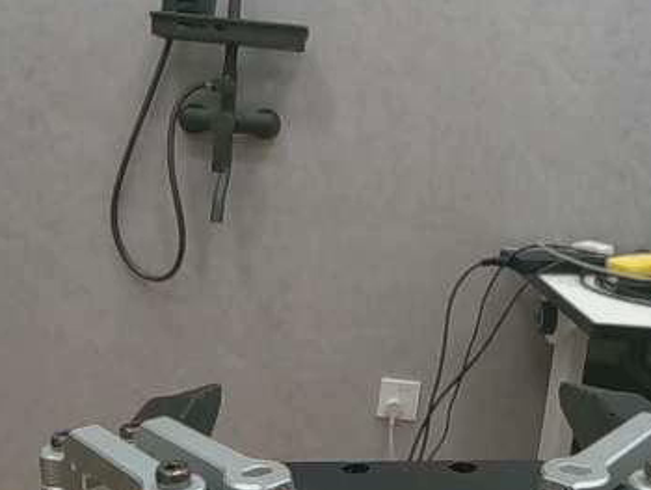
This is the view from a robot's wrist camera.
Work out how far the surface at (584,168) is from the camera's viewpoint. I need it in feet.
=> ~4.9 feet.
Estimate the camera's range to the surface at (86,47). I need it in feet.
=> ~4.7 feet.
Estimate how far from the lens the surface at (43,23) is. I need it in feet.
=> ~4.6 feet.
